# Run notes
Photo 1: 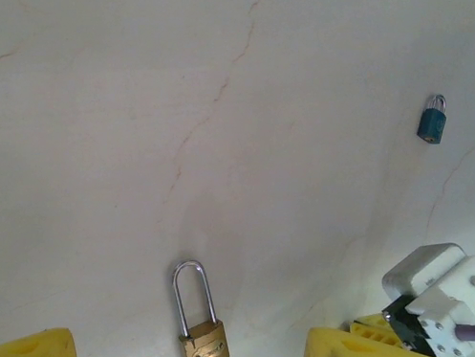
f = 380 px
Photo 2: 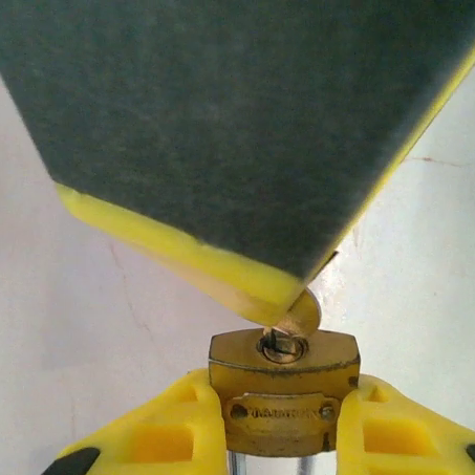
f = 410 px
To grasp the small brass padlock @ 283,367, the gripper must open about 2.6 centimeters.
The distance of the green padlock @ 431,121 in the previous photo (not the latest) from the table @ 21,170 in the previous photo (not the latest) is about 33.4 centimeters.
